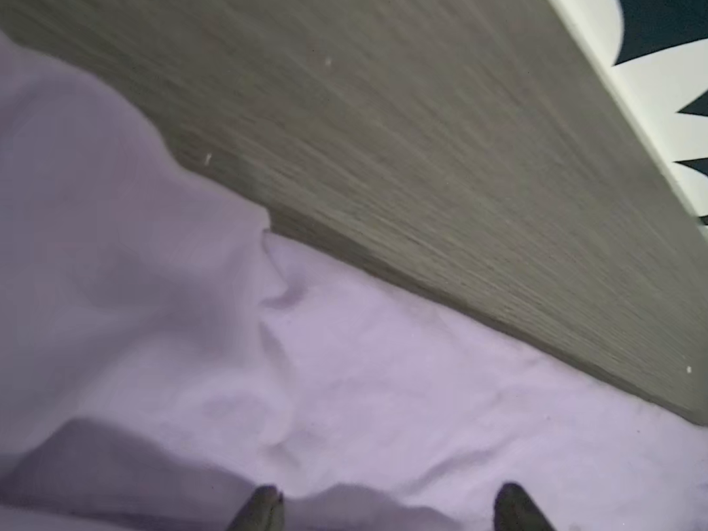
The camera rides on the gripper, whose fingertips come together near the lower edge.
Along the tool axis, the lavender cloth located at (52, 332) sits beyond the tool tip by 3.5 centimeters.
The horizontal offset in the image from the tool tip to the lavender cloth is 8.5 centimeters to the left.
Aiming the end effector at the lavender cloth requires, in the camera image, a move up.
